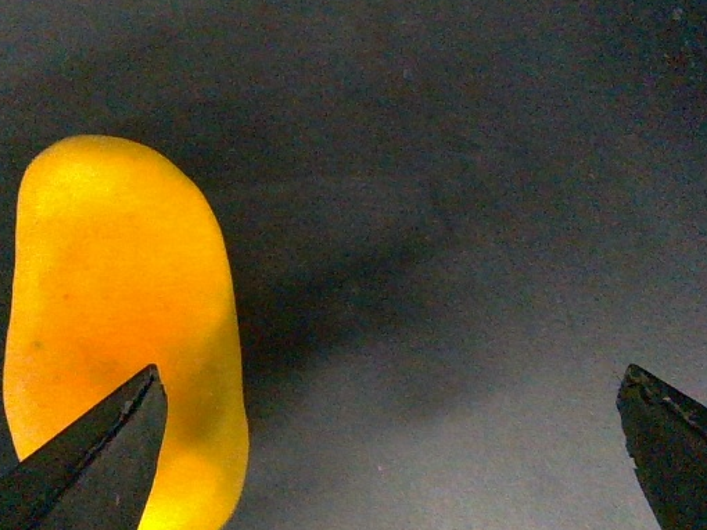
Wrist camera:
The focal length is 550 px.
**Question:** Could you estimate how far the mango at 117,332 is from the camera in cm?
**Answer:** Somewhere near 13.0 centimeters.

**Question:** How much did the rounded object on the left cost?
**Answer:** Can't tell from the photo.

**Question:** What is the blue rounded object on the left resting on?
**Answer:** It's yellow-orange, not blue, and rests on a dark surface.

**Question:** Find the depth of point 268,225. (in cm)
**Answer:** Estimated at 19.1 centimeters.

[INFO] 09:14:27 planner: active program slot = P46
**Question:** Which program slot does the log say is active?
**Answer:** The active program slot is P46.

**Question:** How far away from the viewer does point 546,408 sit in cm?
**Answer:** Approximately 18.6 centimeters.

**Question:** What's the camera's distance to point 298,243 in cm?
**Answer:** 19.0 centimeters, roughly.

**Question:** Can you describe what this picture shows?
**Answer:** A smooth, elongated yellow-orange object that looks like a mango lies on a dark grey surface, with two black gripper fingertips poking in at the lower corners.

